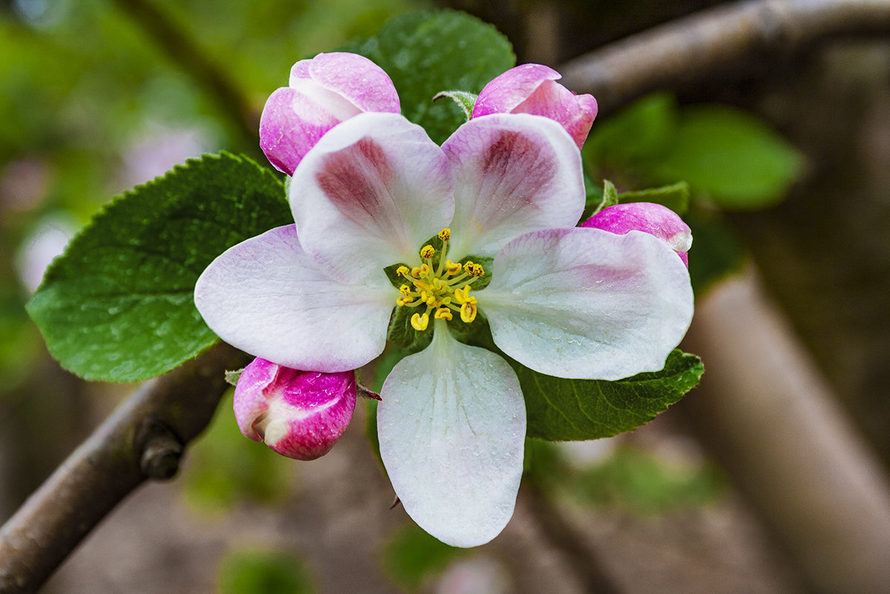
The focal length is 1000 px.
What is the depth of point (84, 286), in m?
0.10
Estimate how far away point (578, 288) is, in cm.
8.8
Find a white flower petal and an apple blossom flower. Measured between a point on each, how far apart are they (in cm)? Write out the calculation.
White flower petal: at (454, 440), depth ~ 8.8 cm
Apple blossom flower: at (519, 304), depth ~ 9.2 cm
Offset in the image plane ~ 1.3 cm
Depth offset = 9.2 - 8.8 = 0.4 cm
Straight-line distance = sqrt(offset in the image plane**2 + depth offset**2) = sqrt(1.3**2 + 0.4**2) = 1.4 cm
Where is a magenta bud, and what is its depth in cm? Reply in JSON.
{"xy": [320, 103], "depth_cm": 8.4}
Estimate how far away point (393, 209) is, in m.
0.09
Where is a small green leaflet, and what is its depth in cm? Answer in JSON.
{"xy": [152, 267], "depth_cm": 10.2}
